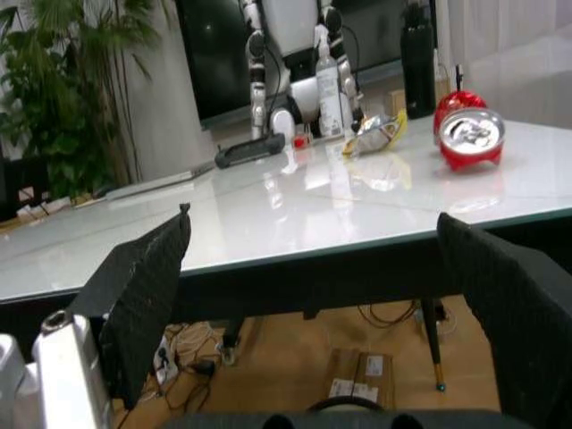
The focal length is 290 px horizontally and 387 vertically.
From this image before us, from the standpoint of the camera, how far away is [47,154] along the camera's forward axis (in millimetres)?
2312

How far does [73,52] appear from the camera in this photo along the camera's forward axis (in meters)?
2.401

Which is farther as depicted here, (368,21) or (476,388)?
(368,21)

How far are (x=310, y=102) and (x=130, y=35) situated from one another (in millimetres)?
2119

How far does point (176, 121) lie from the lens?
2.781 m

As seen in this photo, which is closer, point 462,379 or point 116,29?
point 462,379

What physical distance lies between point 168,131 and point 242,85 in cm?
89.3

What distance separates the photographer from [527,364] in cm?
7.7

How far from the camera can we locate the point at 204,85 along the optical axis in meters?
2.525

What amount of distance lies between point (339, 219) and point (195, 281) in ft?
0.438

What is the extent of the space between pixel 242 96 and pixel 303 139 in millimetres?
1869

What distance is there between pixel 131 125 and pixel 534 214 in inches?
128.48

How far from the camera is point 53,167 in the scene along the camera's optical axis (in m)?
2.318

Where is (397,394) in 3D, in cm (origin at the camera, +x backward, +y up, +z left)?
(-109.1, -50.7, -43.1)

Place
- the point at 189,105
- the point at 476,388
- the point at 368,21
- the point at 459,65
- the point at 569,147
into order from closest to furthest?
the point at 569,147 < the point at 476,388 < the point at 459,65 < the point at 368,21 < the point at 189,105

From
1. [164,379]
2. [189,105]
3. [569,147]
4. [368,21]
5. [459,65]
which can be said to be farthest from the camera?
[189,105]

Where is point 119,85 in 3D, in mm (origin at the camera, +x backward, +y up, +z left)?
(-2714, 939, 1568)

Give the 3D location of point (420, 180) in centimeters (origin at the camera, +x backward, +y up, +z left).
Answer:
(-29.3, 2.8, -13.9)

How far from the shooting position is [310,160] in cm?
56.6

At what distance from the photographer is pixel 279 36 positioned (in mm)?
1059

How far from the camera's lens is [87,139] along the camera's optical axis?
250.2 centimetres

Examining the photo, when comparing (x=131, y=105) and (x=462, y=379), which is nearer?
(x=462, y=379)

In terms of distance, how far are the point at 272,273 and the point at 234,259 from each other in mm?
34
